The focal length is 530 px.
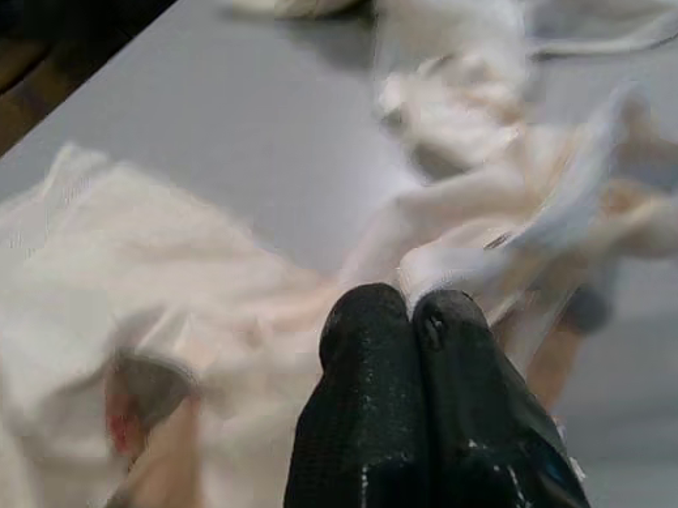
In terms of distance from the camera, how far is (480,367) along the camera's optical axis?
68 mm

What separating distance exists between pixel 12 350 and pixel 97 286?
0.062m

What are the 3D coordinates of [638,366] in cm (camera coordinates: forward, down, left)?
(22.5, 4.9, -13.1)

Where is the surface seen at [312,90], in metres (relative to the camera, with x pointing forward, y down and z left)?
(0.458, -0.139, 0.022)

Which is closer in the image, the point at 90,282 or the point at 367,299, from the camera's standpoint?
the point at 367,299

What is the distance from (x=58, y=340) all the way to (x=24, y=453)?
5.8cm

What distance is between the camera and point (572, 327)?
0.806 feet

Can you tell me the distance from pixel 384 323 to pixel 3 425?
23.0 cm

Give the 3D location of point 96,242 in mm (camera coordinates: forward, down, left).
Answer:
(374, -8, 168)

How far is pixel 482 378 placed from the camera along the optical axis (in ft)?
0.216

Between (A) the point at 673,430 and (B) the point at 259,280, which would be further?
(B) the point at 259,280

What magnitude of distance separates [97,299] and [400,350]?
0.270 metres

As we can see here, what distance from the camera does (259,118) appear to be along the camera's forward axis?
0.455 meters

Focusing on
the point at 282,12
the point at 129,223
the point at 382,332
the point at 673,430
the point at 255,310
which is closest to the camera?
the point at 382,332

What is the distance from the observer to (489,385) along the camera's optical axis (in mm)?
65

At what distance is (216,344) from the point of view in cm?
25.9

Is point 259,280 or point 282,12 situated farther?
point 282,12

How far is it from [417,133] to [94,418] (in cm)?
24.4

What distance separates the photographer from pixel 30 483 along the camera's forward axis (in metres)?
0.216

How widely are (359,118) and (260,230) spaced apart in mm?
123

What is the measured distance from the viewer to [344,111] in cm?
42.3

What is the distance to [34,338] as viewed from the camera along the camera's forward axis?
26.8 centimetres

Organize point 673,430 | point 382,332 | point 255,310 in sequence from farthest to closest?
point 255,310 > point 673,430 > point 382,332
